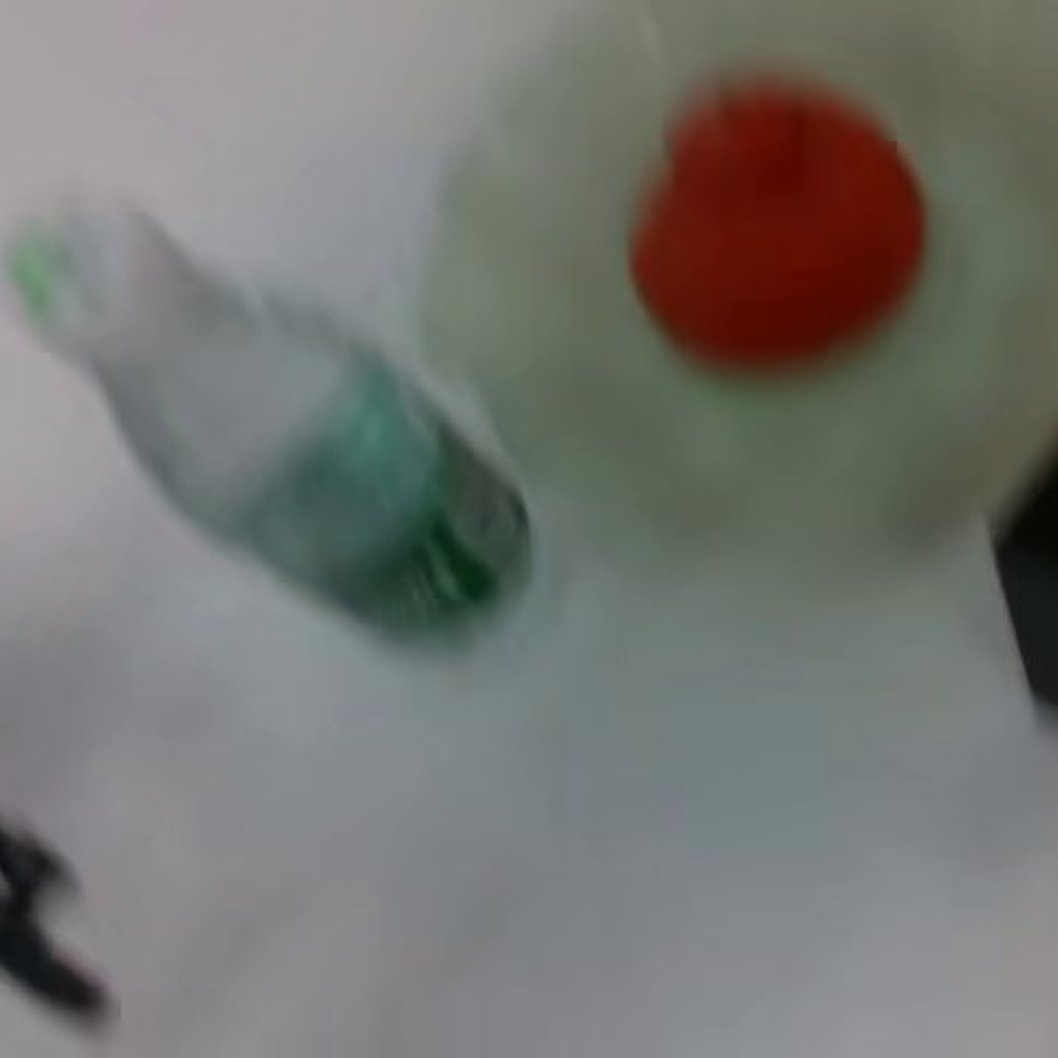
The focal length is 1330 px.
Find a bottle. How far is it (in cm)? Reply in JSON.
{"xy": [292, 441], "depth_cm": 29.2}
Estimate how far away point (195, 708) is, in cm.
39.5
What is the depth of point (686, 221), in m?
0.37
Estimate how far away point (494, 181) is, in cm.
42.9
